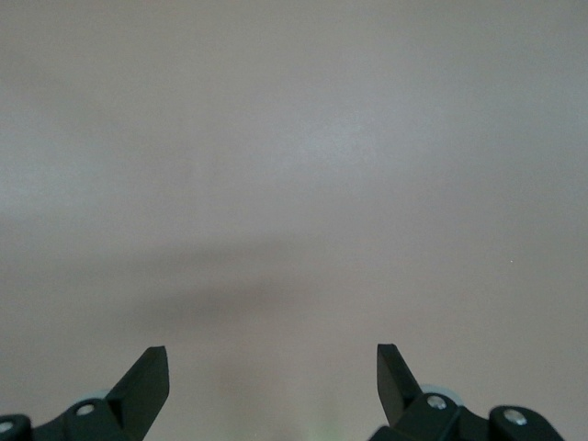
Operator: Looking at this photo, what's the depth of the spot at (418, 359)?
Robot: I'd estimate 0.69 metres.
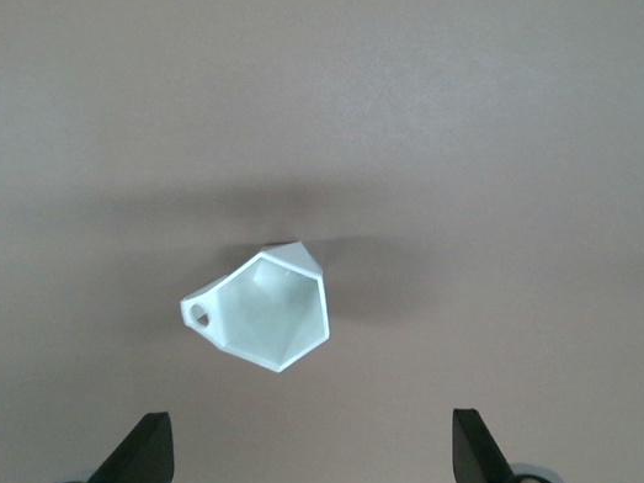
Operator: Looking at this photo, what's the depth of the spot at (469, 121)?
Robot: I'd estimate 0.39 metres.
